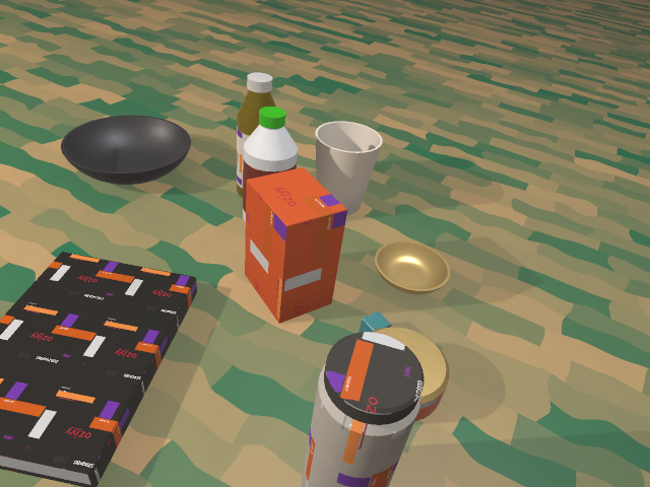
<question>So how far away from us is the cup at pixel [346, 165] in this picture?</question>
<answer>61.0 centimetres</answer>
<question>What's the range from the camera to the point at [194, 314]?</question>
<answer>50.6 centimetres</answer>
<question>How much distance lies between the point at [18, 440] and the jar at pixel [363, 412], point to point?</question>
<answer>26.5 centimetres</answer>
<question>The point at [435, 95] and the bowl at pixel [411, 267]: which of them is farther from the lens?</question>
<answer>the point at [435, 95]</answer>
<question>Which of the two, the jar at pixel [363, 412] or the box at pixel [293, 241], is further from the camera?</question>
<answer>the box</answer>
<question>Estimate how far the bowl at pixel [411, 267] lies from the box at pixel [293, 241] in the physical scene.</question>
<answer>20.1 centimetres</answer>
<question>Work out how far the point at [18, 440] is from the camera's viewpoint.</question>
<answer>36.4 centimetres</answer>
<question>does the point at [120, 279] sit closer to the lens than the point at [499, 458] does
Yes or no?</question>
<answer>no</answer>
